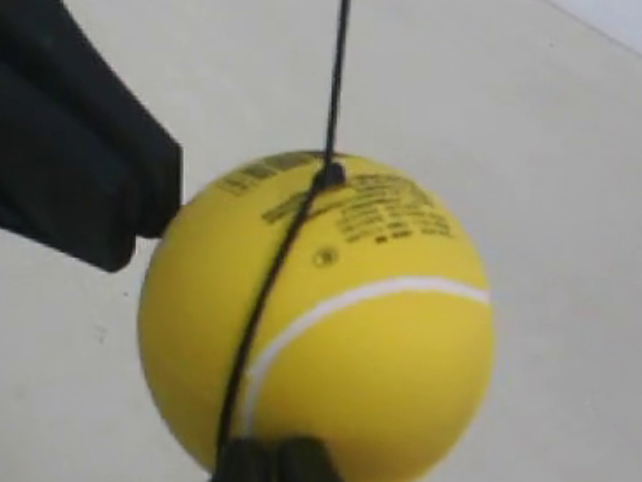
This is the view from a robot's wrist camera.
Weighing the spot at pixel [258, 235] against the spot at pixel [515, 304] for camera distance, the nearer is the spot at pixel [258, 235].
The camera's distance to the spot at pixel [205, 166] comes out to 43.4 cm.
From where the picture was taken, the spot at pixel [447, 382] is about 11.8 cm away.
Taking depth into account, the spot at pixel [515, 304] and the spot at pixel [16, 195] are 27.2 cm apart.
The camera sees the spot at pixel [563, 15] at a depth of 59.1 cm.
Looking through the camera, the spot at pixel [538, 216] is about 42.5 cm away.
